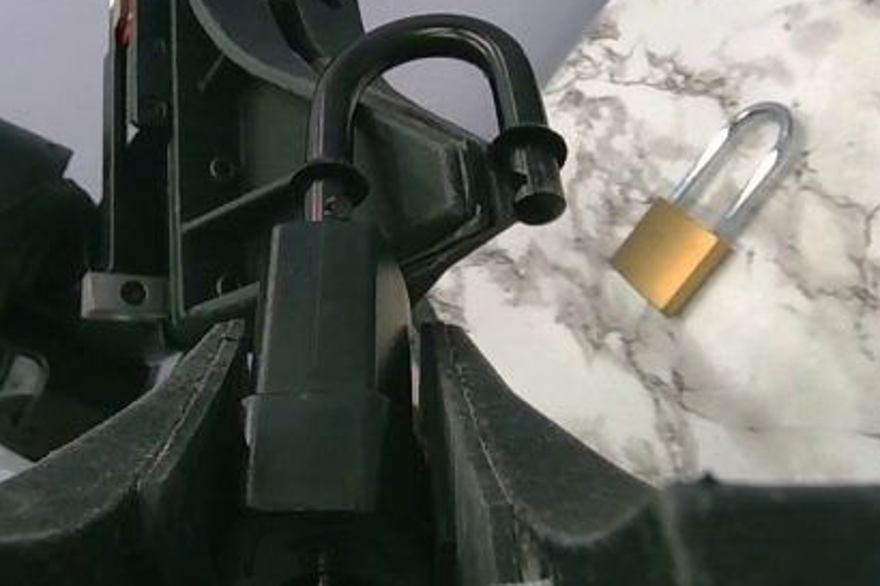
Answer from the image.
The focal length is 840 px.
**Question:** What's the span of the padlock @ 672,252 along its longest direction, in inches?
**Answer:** 4.4

